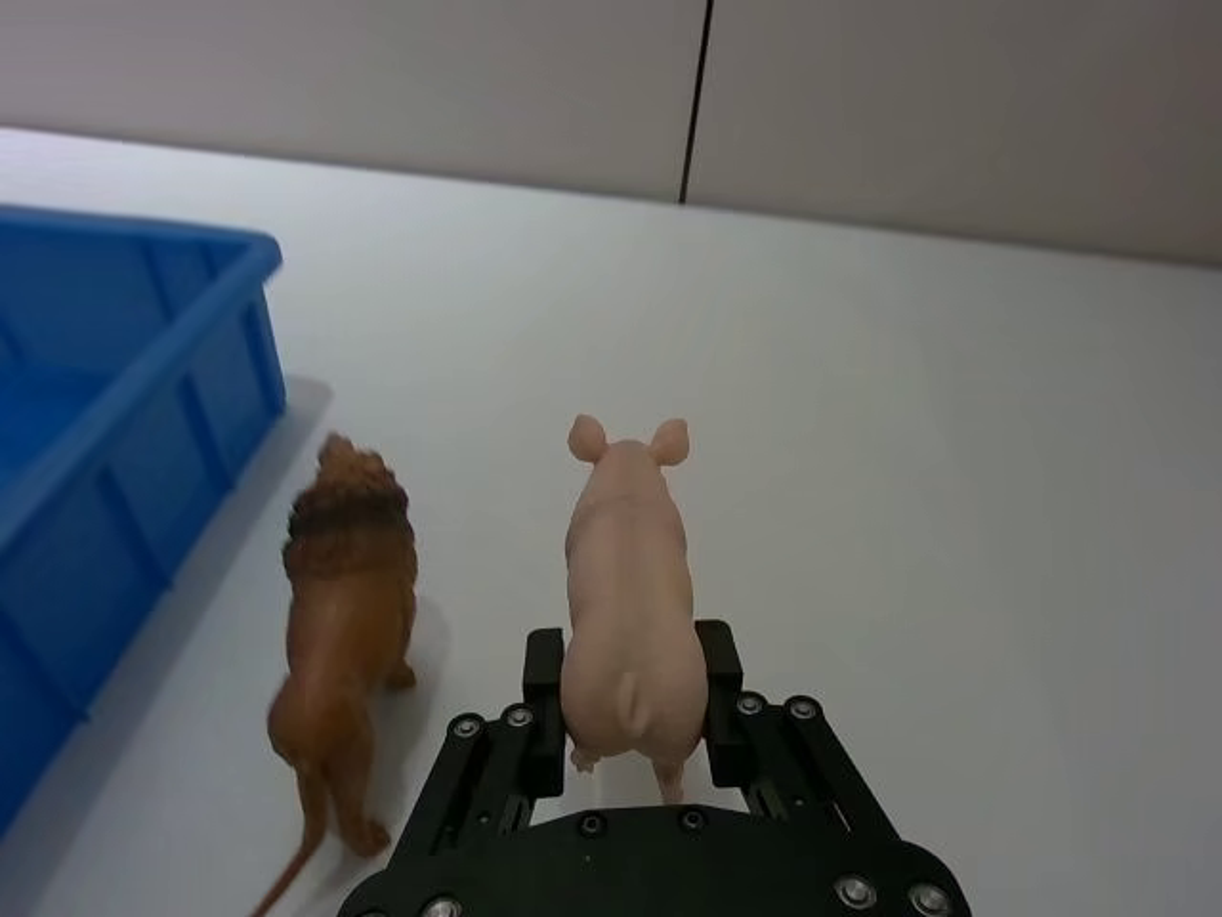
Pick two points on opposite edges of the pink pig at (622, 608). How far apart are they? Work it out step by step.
Physical span ≈ 2.6 cm
Opposite edges: (569, 607), (691, 610)
Apparent span = √((691 − 569)² + (610 − 607)²) = 122 px
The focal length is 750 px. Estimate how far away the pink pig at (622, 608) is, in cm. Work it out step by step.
Distance = focal length × physical span / apparent span = 750 × 2.6 / 122 = 16.0 cm
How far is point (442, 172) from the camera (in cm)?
52.1
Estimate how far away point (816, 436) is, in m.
0.335
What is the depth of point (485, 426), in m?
0.322
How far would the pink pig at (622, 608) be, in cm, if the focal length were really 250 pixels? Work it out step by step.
Distance = focal length × physical span / apparent span = 250 × 2.6 / 122 = 5.3 cm
